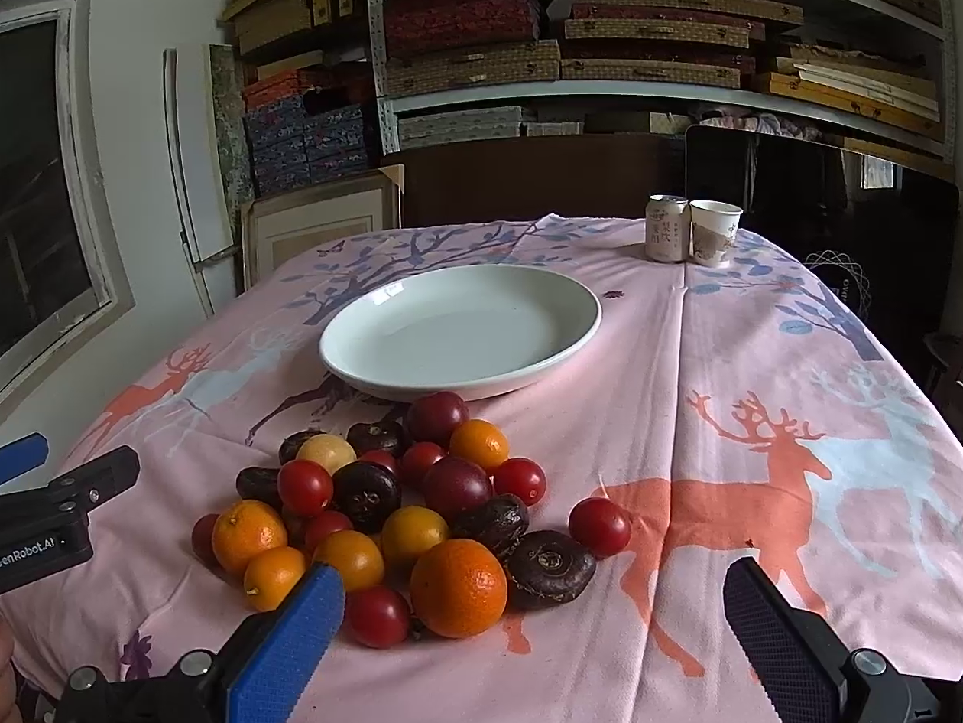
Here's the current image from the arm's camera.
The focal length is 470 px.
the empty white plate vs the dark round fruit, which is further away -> The empty white plate is further away.
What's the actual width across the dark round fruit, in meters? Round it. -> Something like 0.04 metres.
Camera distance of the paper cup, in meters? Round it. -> 0.56 metres or so.
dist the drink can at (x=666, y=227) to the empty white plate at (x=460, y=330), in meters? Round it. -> Looks like 0.34 metres.
